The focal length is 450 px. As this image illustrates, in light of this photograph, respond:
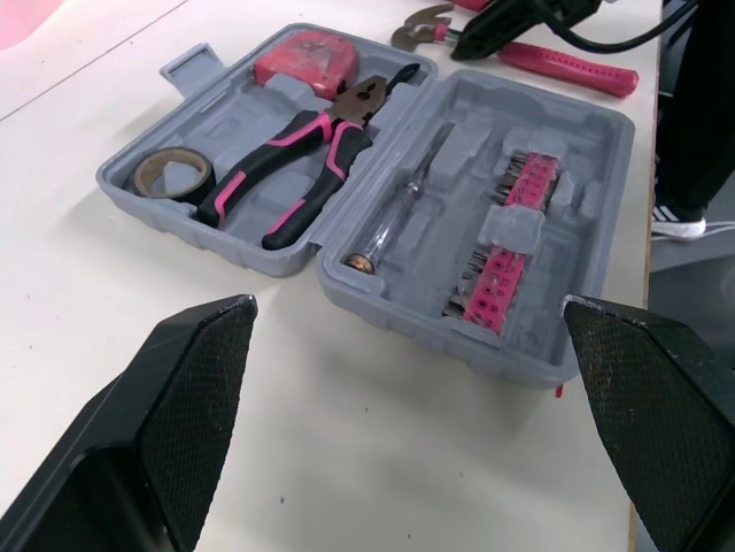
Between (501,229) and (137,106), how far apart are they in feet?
0.81

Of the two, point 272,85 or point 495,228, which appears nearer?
point 495,228

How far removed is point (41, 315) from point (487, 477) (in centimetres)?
20.0

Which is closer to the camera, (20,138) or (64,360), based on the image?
(64,360)

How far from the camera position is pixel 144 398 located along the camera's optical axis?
0.06 meters

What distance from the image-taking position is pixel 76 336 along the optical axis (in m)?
0.19

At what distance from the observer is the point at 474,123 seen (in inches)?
11.00

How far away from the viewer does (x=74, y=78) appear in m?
0.32

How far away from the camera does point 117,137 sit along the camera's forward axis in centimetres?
27.8

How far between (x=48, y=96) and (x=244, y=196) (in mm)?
182

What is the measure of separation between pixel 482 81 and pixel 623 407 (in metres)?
0.27

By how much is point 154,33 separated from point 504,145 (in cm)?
29.0

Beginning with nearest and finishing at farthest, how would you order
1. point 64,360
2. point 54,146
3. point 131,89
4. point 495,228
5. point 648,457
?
point 648,457 → point 64,360 → point 495,228 → point 54,146 → point 131,89

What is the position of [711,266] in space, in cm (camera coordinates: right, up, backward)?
(26.9, 0.4, -34.9)

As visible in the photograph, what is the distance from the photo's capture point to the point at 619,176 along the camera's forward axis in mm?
250

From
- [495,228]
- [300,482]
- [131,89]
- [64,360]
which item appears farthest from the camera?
[131,89]

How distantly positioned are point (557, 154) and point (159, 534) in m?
0.27

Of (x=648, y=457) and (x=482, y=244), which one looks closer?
(x=648, y=457)

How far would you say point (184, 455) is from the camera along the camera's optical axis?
66 millimetres

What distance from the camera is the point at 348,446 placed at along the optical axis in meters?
0.17

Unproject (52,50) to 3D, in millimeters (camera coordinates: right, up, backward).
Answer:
(-238, 168, -345)

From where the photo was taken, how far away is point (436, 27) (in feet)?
1.21

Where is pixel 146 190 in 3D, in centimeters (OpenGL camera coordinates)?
(-11.4, 4.3, -23.7)
